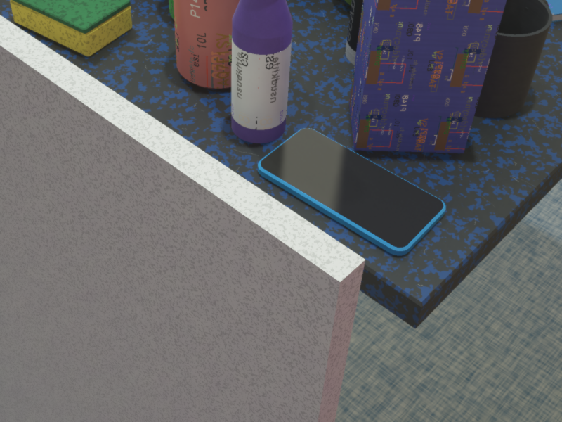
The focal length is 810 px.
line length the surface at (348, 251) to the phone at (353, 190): 24 cm
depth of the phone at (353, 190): 64 cm
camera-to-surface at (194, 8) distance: 67 cm
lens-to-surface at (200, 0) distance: 66 cm
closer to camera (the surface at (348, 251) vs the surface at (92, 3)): the surface at (348, 251)
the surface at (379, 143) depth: 68 cm
